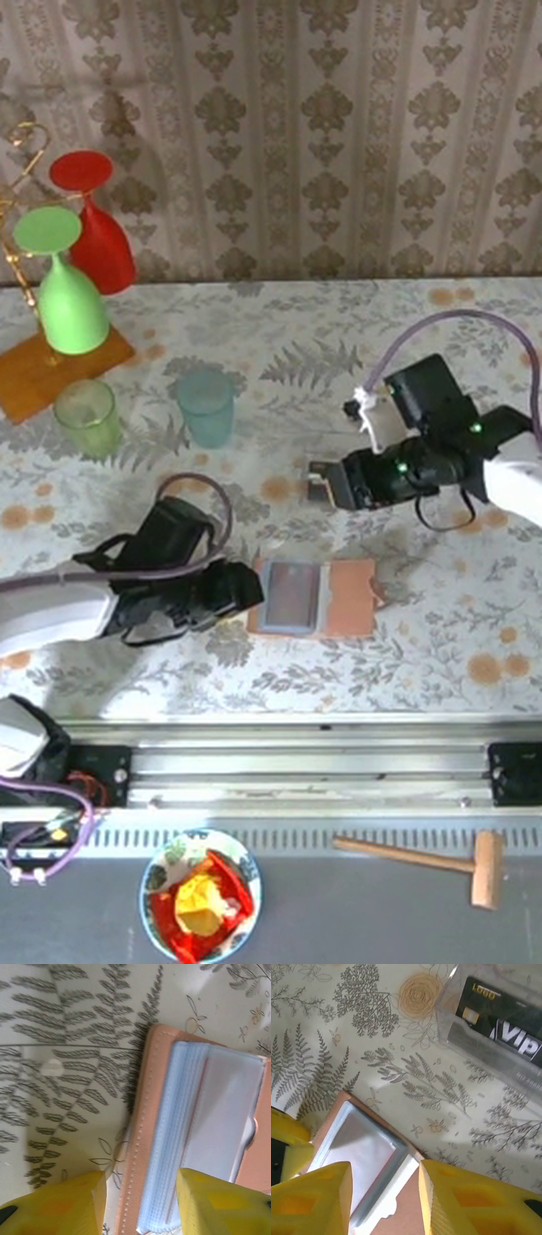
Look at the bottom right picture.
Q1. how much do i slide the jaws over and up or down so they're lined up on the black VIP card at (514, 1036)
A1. 8.1 centimeters to the right and 2.4 centimeters up, then it's aligned.

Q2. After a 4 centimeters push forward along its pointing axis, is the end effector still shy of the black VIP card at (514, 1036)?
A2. Yes

